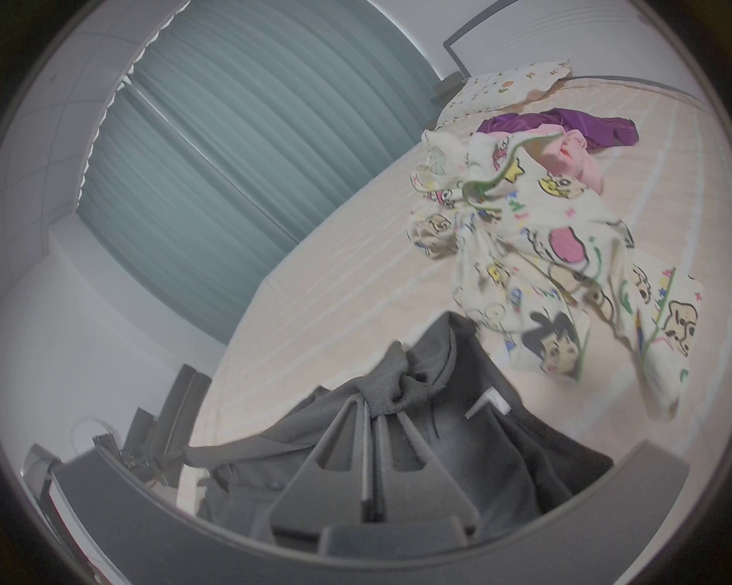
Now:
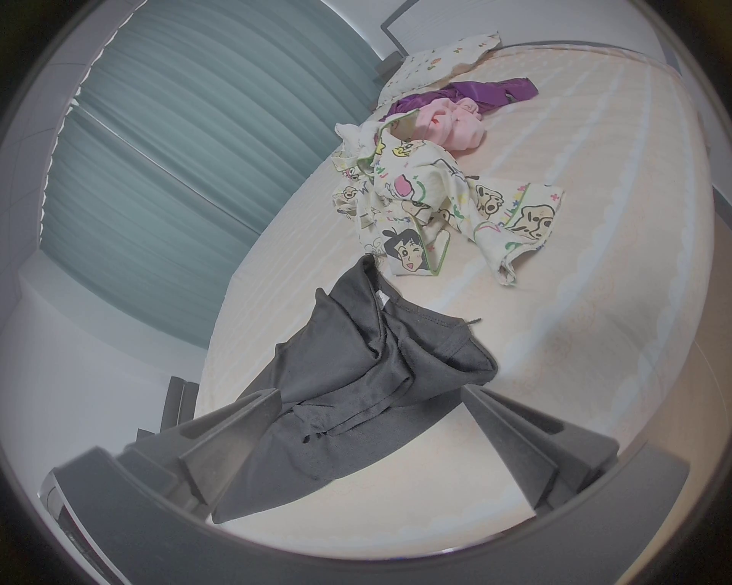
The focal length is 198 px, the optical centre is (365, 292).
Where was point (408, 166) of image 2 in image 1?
[575, 215]
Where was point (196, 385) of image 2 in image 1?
[206, 380]
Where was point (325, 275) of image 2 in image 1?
[387, 325]
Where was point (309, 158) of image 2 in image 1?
[358, 172]
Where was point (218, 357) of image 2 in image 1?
[233, 370]
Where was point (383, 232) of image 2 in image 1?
[531, 312]
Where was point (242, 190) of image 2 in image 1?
[287, 195]
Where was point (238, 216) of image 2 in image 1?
[279, 221]
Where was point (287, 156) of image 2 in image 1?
[337, 167]
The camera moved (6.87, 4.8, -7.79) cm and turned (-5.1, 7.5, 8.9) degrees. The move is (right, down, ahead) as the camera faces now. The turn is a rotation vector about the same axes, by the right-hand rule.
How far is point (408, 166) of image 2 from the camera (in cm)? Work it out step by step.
Match in image 1: (575, 215)
Lens distortion: too large to triangulate
Depth ≈ 17.0 cm
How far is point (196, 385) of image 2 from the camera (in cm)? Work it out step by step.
Match in image 1: (206, 380)
Lens distortion: too large to triangulate
Depth ≈ 157.6 cm
